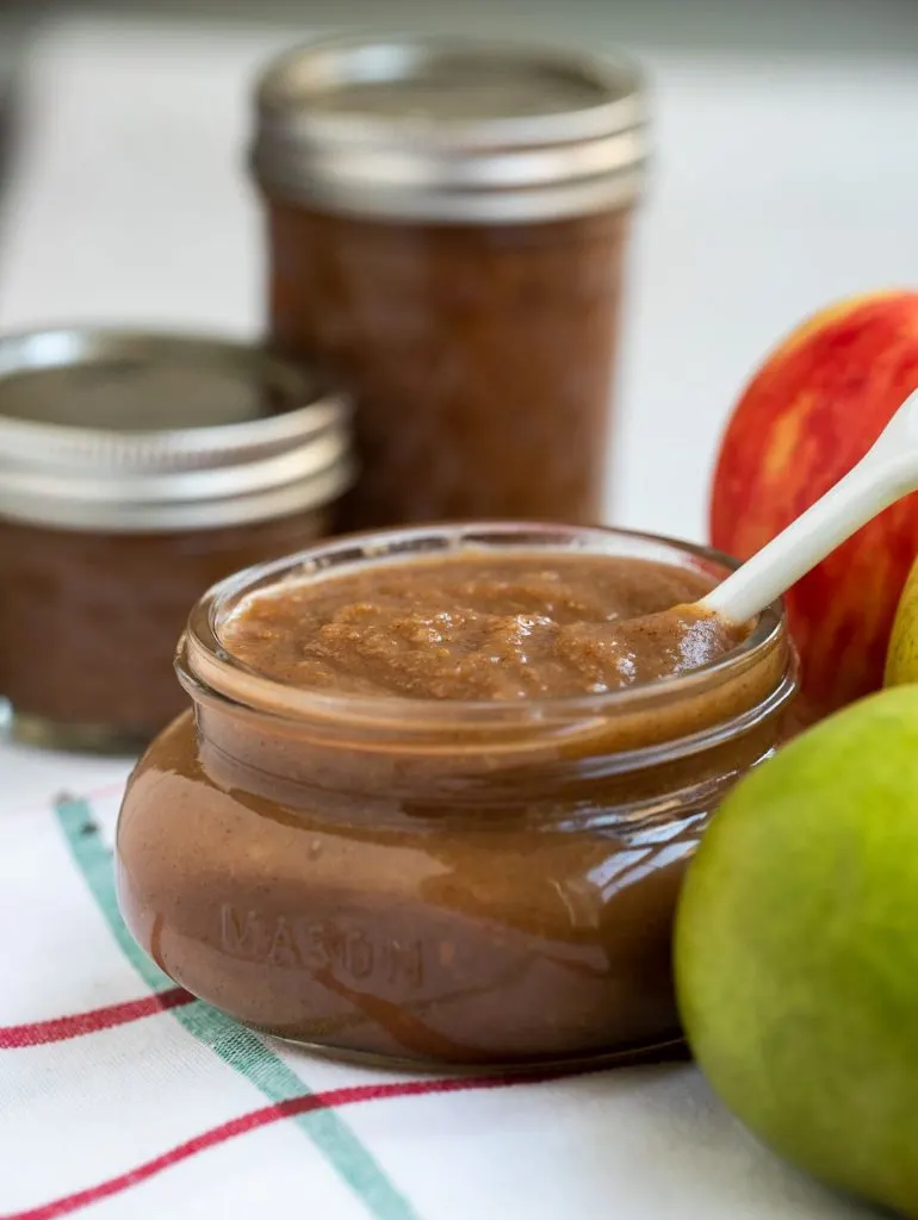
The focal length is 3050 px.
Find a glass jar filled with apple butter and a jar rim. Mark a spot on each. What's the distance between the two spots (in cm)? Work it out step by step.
Glass jar filled with apple butter: pixel (448, 792), depth ~ 36.3 cm
Jar rim: pixel (440, 716), depth ~ 36.1 cm
Gap in the image plane ~ 0.9 cm
Depth gap = 36.3 - 36.1 = 0.2 cm
Straight-line distance = sqrt(gap in the image plane**2 + depth gap**2) = sqrt(0.9**2 + 0.2**2) = 0.9 cm
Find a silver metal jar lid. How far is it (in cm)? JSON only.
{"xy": [450, 129], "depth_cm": 55.7}
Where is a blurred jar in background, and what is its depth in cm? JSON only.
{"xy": [454, 262], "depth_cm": 55.6}
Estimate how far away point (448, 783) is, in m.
0.362
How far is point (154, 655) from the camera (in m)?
0.505
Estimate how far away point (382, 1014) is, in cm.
36.7
